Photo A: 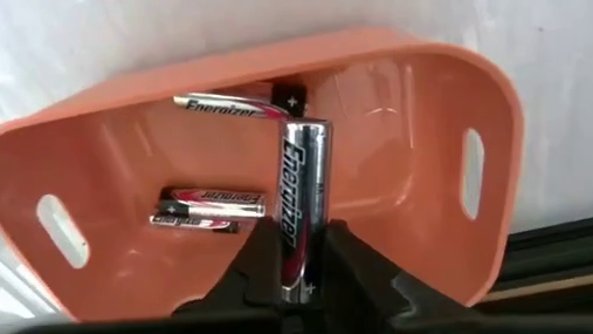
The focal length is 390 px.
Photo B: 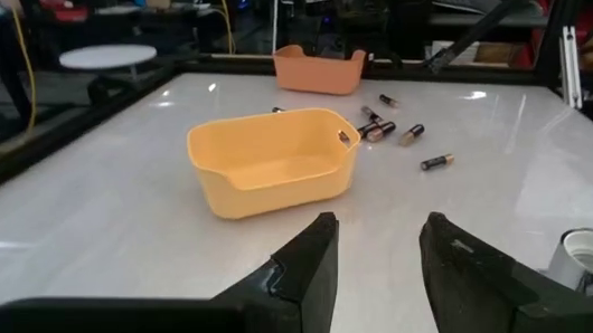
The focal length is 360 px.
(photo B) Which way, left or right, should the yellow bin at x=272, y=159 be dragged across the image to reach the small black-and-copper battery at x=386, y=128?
right
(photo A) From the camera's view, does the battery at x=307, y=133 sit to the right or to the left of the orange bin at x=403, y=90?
left
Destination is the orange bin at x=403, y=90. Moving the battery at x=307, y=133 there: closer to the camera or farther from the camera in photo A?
farther
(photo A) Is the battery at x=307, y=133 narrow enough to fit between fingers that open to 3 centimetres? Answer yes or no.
yes
